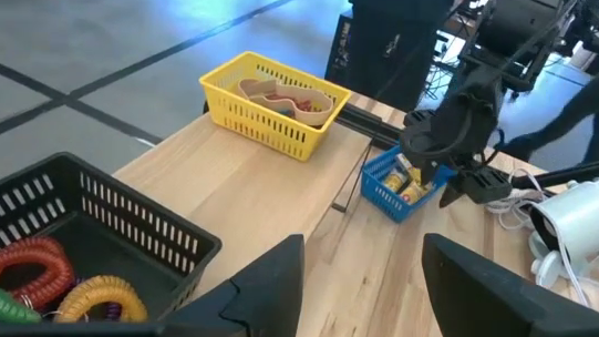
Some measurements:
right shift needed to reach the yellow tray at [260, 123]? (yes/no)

No.

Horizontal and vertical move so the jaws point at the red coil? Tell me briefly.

Adjust 225 millimeters left and 74 millimeters down.

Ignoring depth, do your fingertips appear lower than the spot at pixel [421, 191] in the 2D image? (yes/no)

Yes.

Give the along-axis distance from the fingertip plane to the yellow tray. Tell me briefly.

Roughly 307 millimeters ahead of the tips.

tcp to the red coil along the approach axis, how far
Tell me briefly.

Roughly 126 millimeters.

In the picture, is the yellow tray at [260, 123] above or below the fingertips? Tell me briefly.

The yellow tray at [260, 123] appears above the fingertips in the picture.

